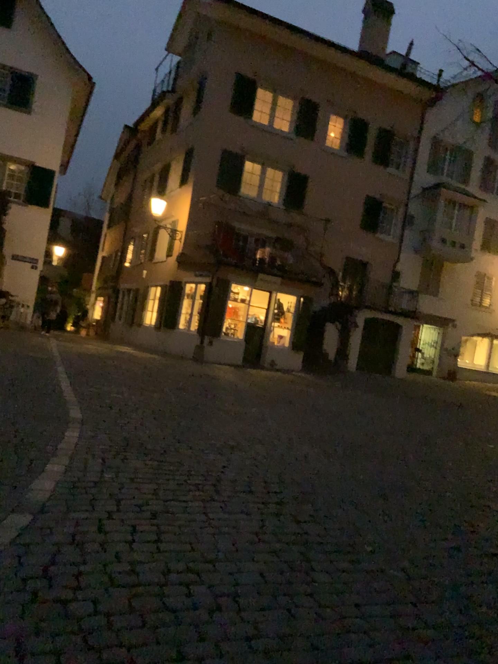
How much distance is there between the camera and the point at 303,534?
3656mm

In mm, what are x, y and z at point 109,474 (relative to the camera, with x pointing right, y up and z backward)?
(-1065, -1147, -4227)

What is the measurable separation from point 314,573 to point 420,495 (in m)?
2.10

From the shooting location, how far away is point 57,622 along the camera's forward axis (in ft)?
7.46

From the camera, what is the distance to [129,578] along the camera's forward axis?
107 inches

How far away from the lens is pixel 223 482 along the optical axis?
4508 millimetres

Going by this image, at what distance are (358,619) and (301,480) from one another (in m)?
2.21

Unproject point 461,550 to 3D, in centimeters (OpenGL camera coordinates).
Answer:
(146, -154, -377)

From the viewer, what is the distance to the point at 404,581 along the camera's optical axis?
125 inches

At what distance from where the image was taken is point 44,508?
3412 mm

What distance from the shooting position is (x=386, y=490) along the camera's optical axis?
4.91 metres

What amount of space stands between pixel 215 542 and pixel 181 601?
74cm

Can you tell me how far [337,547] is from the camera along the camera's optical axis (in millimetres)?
3523

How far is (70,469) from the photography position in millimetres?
4203

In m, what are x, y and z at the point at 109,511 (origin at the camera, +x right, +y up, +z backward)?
(-0.89, -1.18, -3.52)
